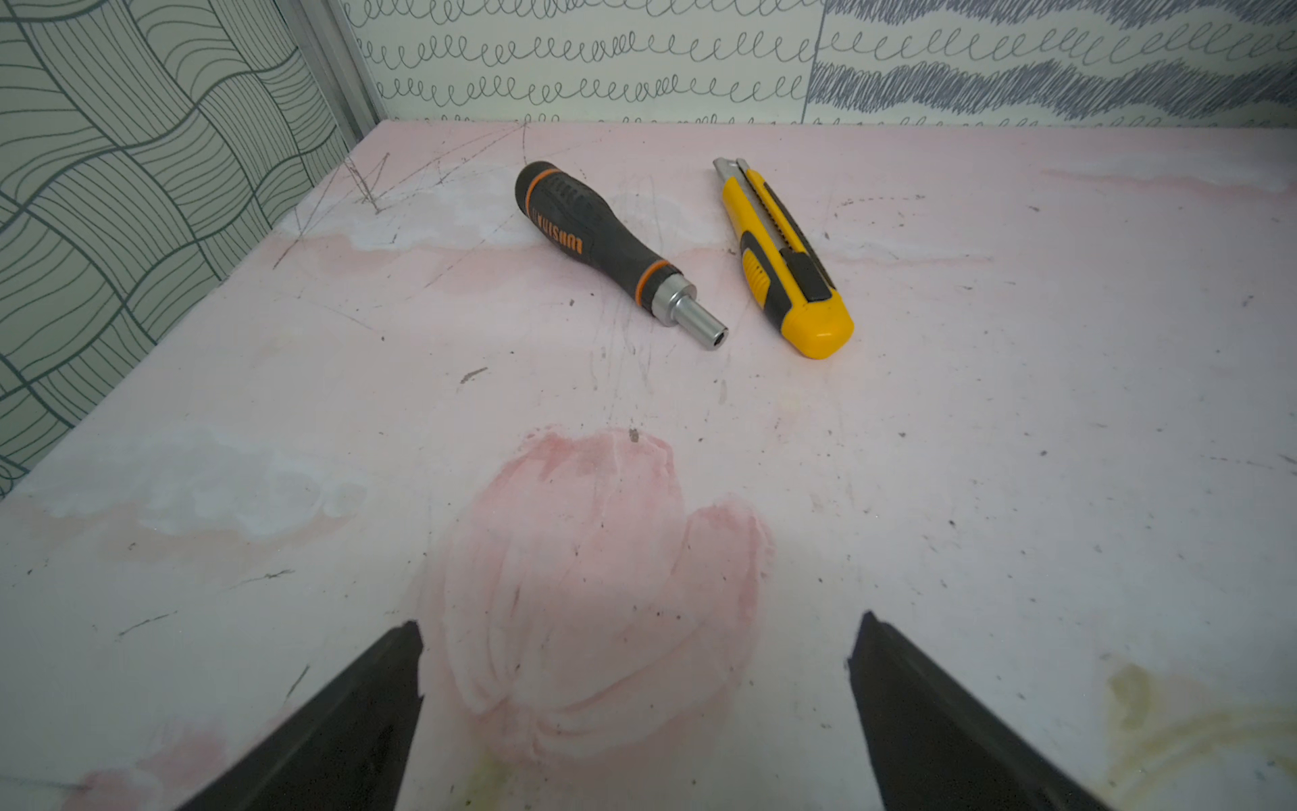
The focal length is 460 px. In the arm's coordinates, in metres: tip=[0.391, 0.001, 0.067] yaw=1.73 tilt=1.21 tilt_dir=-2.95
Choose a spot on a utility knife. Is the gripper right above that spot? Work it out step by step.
Utility knife: pixel (779, 259)
Going straight down, the gripper lands at: (651, 705)
Error right in the picture ≈ 0.067 m
Error up in the picture ≈ 0.172 m
Picture right, in the arm's axes = (cos(yaw), sin(yaw)) = (cos(1.73), sin(1.73)) = (-0.159, 0.987)
Picture up, in the arm's axes = (-sin(yaw), cos(yaw)) = (-0.987, -0.159)
Move = error right * picture right + error up * picture up = 0.067 * (-0.159, 0.987) + 0.172 * (-0.987, -0.159) = (-0.180, 0.039) m
New position = tip + move = (0.391, 0.001) + (-0.180, 0.039) = (0.211, 0.040) m
Distance to move = sqrt((-0.180)^2 + 0.039^2) = 0.184 m
Lined up (within 0.02 m)? 0.184 >= 0.02, so no
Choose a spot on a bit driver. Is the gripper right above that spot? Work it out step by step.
Bit driver: pixel (596, 230)
Going straight down, the gripper lands at: (651, 705)
Error right in the picture ≈ -0.023 m
Error up in the picture ≈ 0.188 m
Picture right, in the arm's axes = (cos(yaw), sin(yaw)) = (cos(1.73), sin(1.73)) = (-0.159, 0.987)
Picture up, in the arm's axes = (-sin(yaw), cos(yaw)) = (-0.987, -0.159)
Move = error right * picture right + error up * picture up = -0.023 * (-0.159, 0.987) + 0.188 * (-0.987, -0.159) = (-0.182, -0.053) m
New position = tip + move = (0.391, 0.001) + (-0.182, -0.053) = (0.209, -0.052) m
Distance to move = sqrt((-0.182)^2 + (-0.053)^2) = 0.190 m
Lined up (within 0.02 m)? 0.190 >= 0.02, so no
